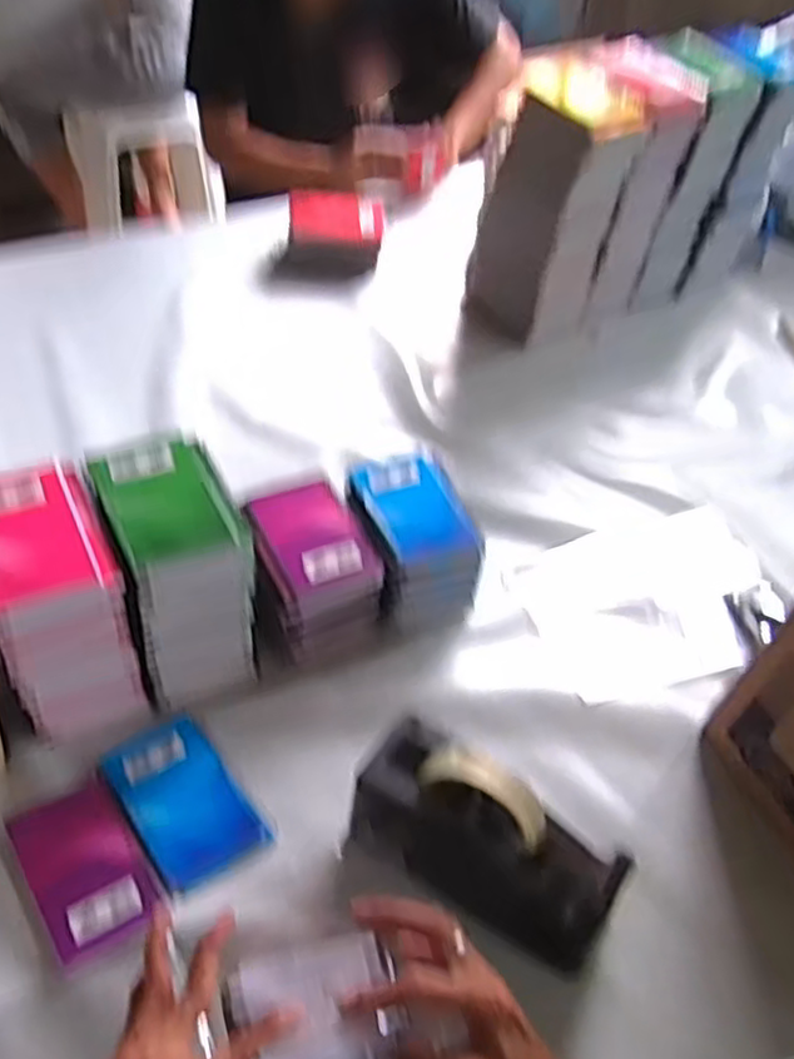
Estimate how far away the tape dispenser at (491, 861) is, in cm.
61.6
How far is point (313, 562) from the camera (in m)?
0.738
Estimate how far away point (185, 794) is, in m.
0.672
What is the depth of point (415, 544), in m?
0.778
